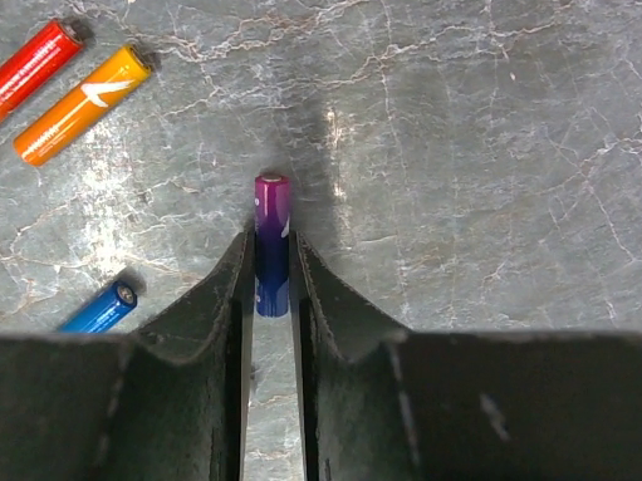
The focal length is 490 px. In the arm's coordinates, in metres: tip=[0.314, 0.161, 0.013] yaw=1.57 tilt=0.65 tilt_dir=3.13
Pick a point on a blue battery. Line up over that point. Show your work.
Blue battery: pixel (116, 302)
Spot straight below the gripper: (269, 243)
Offset right in the image ≈ -0.046 m
Offset up in the image ≈ -0.016 m
Image right, in the arm's axes = (cos(yaw), sin(yaw)) = (cos(1.57), sin(1.57)) = (0.001, 1.000)
Image up, in the arm's axes = (-sin(yaw), cos(yaw)) = (-1.000, 0.001)
Move = offset right × image right + offset up × image up = -0.046 × (0.001, 1.000) + (-0.016) × (-1.000, 0.001) = (0.016, -0.046) m
New position = tip + move = (0.314, 0.161) + (0.016, -0.046) = (0.330, 0.115) m
Length of the move = √(0.016² + (-0.046)²) = 0.049 m
Lined up before moving (within 0.02 m)? 0.049 ≥ 0.02, so no
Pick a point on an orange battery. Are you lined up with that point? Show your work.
Orange battery: pixel (123, 72)
Spot straight below the gripper: (269, 243)
Offset right in the image ≈ -0.038 m
Offset up in the image ≈ 0.051 m
Image right, in the arm's axes = (cos(yaw), sin(yaw)) = (cos(1.57), sin(1.57)) = (0.001, 1.000)
Image up, in the arm's axes = (-sin(yaw), cos(yaw)) = (-1.000, 0.001)
Move = offset right × image right + offset up × image up = -0.038 × (0.001, 1.000) + 0.051 × (-1.000, 0.001) = (-0.051, -0.038) m
New position = tip + move = (0.314, 0.161) + (-0.051, -0.038) = (0.263, 0.123) m
Length of the move = √((-0.051)² + (-0.038)²) = 0.064 m
Lined up (within 0.02 m)? 0.064 ≥ 0.02, so no
